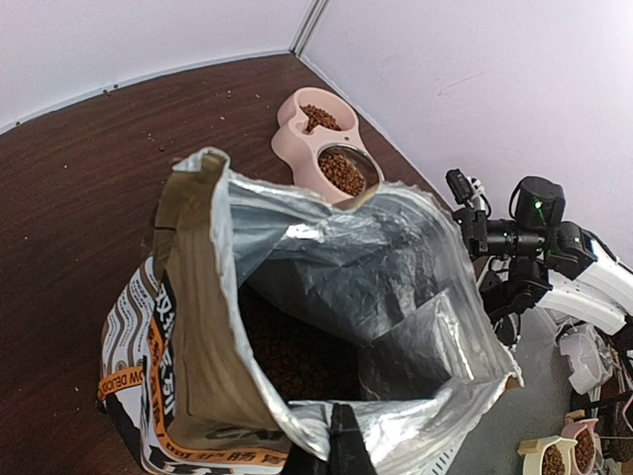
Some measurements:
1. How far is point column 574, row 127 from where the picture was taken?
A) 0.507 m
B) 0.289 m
A
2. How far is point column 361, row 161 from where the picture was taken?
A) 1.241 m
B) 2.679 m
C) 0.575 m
C
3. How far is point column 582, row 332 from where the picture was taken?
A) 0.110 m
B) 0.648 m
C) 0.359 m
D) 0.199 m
B
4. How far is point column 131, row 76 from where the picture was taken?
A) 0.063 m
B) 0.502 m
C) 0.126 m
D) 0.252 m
B
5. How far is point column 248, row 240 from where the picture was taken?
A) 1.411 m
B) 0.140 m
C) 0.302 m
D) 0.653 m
B
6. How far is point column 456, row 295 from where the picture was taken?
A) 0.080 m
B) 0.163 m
B
